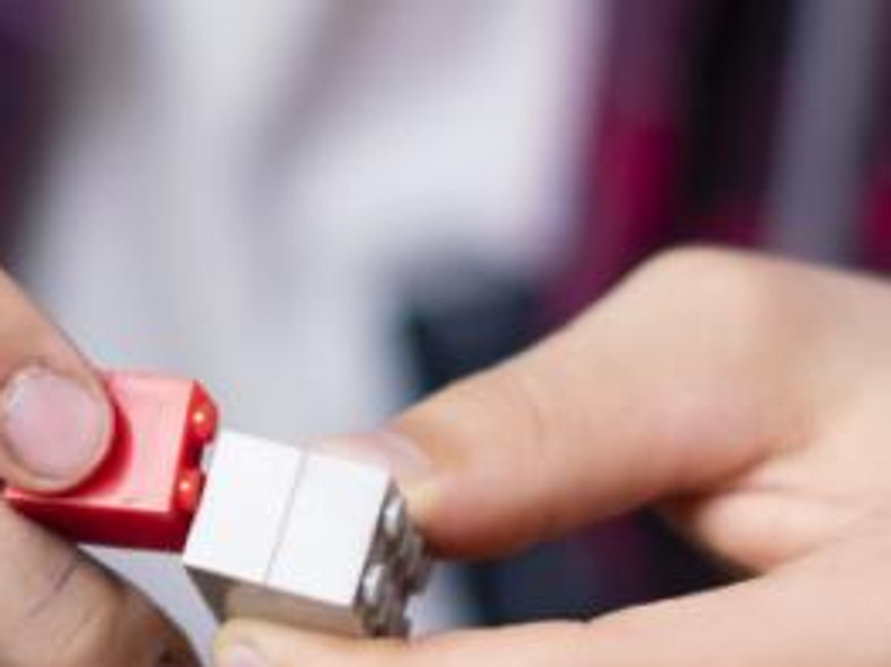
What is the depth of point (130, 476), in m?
0.468
